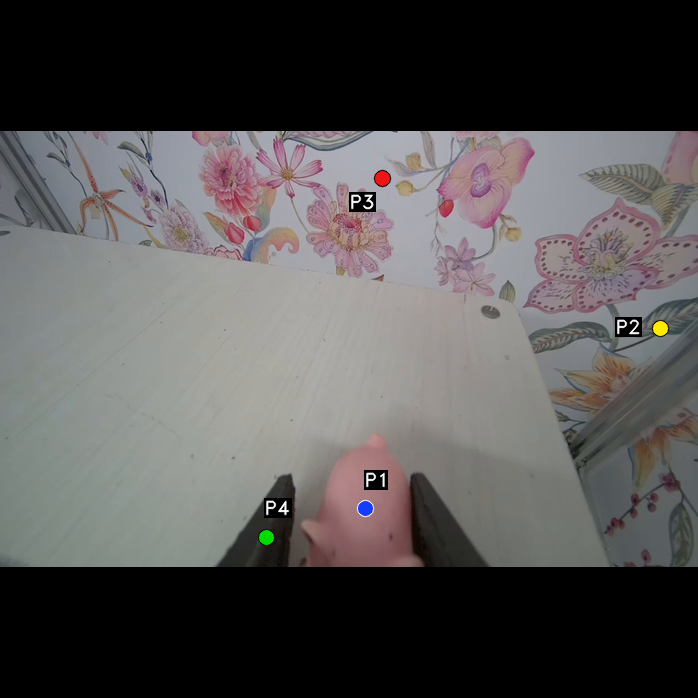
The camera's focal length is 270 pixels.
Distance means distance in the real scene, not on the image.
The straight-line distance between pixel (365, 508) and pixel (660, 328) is 49.9 centimeters.
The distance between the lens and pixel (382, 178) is 36.8 centimeters.
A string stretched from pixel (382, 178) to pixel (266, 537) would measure 40.7 centimeters.
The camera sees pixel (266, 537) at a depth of 7.0 centimeters.
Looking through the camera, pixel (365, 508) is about 7.8 centimeters away.
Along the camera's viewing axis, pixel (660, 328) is 35.8 centimeters out.
